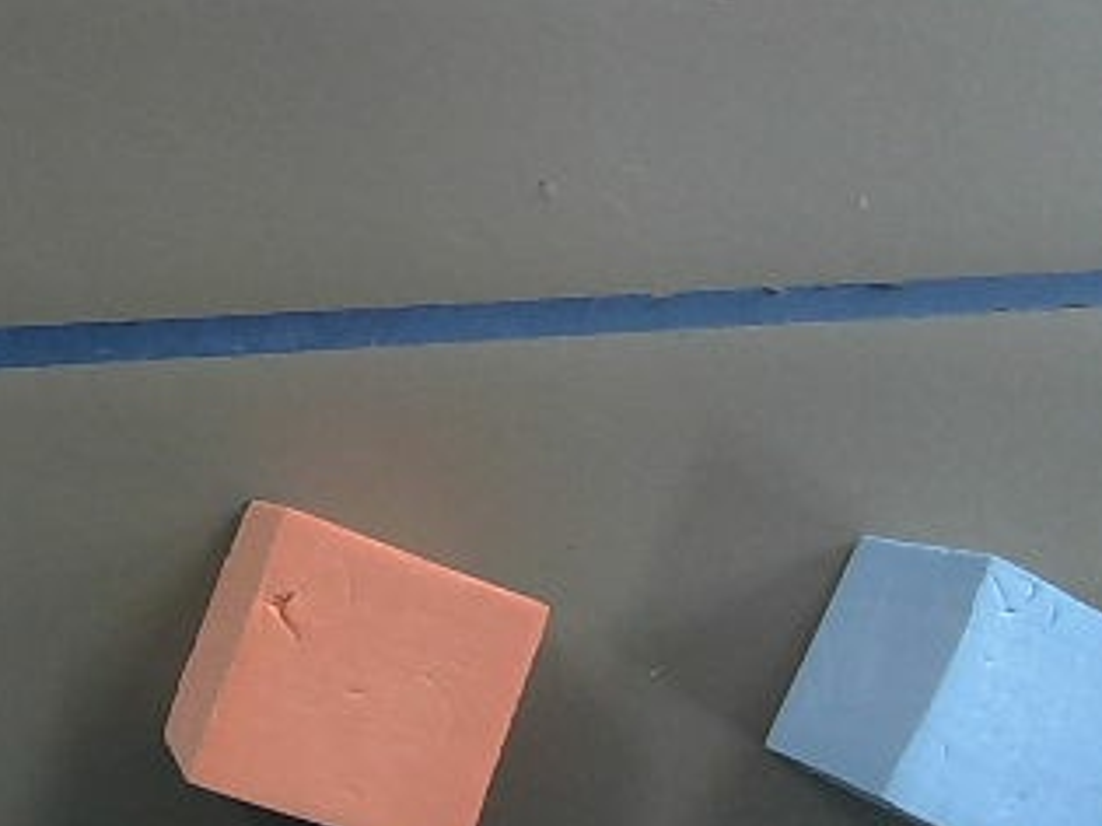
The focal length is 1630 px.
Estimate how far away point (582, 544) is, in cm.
41.4
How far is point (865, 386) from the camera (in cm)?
42.9
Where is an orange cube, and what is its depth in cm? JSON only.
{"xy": [358, 670], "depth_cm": 34.3}
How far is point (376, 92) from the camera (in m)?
0.403
